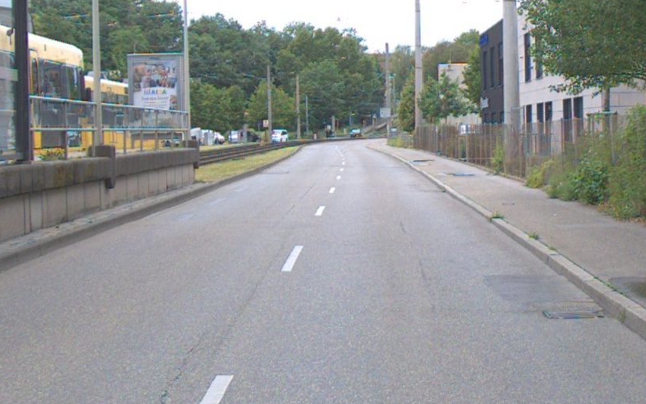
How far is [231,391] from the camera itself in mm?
7592

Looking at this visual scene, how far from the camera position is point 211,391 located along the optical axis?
7.49m

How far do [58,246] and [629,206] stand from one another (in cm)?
925

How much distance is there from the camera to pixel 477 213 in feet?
77.5

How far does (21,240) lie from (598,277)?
7.65 meters

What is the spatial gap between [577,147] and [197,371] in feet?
65.5

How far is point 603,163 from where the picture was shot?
23.5 meters

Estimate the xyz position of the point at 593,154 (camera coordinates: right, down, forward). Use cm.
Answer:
(516, -85, 2387)

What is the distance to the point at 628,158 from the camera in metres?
20.6

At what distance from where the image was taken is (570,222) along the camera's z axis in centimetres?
1968

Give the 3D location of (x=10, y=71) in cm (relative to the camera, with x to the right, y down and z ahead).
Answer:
(-409, -164, 1683)

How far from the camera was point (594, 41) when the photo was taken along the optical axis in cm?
2301

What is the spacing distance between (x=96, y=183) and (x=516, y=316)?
38.9 ft

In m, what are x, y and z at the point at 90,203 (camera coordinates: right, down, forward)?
(-3.76, 0.01, 20.84)

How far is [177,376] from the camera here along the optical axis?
26.0 ft

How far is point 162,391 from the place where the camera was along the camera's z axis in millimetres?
7439
